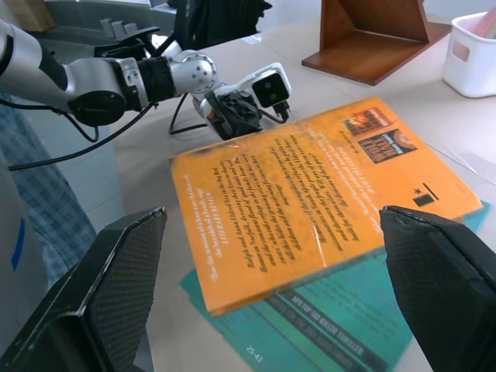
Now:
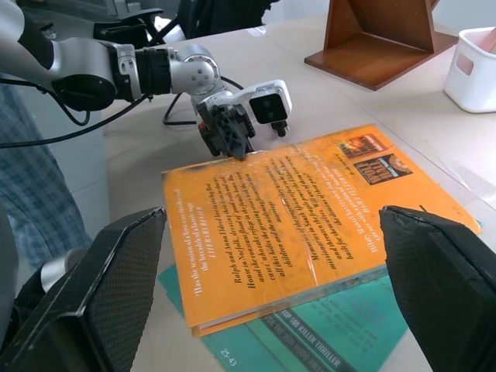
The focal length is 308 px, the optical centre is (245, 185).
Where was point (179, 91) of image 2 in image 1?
[182, 92]
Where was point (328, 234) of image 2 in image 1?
[334, 216]
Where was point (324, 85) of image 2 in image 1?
[323, 83]
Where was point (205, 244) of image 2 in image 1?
[217, 230]
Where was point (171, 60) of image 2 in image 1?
[171, 64]
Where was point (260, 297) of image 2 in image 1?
[273, 280]
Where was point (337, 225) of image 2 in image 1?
[343, 206]
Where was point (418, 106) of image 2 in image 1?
[417, 95]
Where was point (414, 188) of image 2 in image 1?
[418, 168]
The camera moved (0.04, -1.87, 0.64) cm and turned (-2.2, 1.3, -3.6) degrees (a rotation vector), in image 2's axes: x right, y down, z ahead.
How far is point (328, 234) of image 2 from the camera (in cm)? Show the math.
Match in image 1: (334, 216)
Lens distortion: small
With the camera's turn undone = (334, 216) rotated by (2.2, -1.3, 3.6) degrees = (324, 209)
Shift in y = 209 - 234 = -25 px
Pixels from centre = 209 - 185 = 24 px
Depth = (focal length * move down - pixels from centre * move ahead) / shift = (308 * (-1.87) - 24 * 0.64) / (-25) = (-575.96 - 15.36) / (-25) = -591.32 / (-25) = 23.7 cm
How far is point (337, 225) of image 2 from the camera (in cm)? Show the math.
Match in image 1: (343, 206)
Lens distortion: small
With the camera's turn undone = (343, 206) rotated by (2.2, -1.3, 3.6) degrees = (334, 200)
Shift in y = 200 - 225 = -25 px
Pixels from centre = 200 - 185 = 15 px
Depth = (focal length * move down - pixels from centre * move ahead) / shift = (308 * (-1.87) - 15 * 0.64) / (-25) = (-575.96 - 9.6) / (-25) = -585.56 / (-25) = 23.4 cm
